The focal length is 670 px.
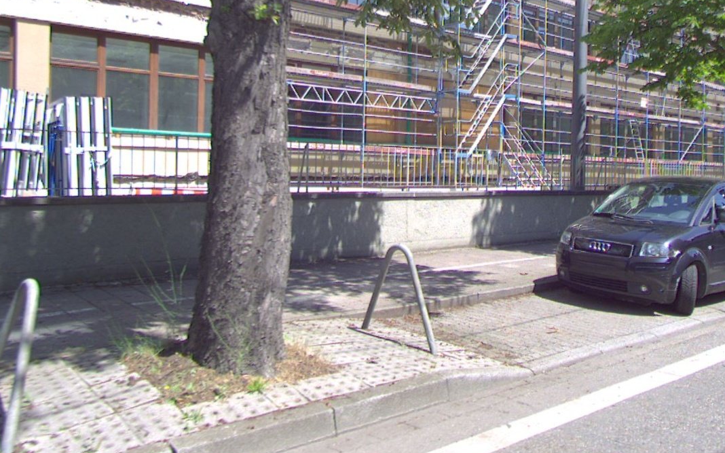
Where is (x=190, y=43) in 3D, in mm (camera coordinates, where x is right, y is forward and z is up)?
(-4665, 18255, 4814)

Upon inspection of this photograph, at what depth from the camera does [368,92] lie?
22093 millimetres

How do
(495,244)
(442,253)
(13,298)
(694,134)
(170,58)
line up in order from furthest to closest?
1. (694,134)
2. (170,58)
3. (495,244)
4. (442,253)
5. (13,298)

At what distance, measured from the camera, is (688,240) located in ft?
24.7

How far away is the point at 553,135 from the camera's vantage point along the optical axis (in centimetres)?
2841

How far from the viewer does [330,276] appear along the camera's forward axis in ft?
28.9

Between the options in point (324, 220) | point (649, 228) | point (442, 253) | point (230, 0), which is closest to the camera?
point (230, 0)

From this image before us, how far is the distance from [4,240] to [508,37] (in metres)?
19.3

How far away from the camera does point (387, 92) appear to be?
20331mm

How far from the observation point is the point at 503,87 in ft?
76.7

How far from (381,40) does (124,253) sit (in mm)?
15463

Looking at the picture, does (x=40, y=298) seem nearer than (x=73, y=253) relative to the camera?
Yes

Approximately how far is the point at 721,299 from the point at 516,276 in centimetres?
258

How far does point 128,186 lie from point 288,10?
4650 mm

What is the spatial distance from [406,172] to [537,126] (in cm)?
773

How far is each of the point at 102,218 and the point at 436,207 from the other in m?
5.52

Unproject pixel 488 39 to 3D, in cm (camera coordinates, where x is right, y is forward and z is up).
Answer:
(437, 2270, 620)

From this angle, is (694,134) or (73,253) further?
(694,134)

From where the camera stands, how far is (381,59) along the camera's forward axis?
22.0 m

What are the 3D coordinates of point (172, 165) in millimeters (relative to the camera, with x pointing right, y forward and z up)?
(-5006, 18009, 1568)

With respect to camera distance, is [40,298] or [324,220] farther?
[324,220]

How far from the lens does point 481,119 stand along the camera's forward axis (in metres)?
25.5

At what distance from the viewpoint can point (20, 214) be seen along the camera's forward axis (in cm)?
758
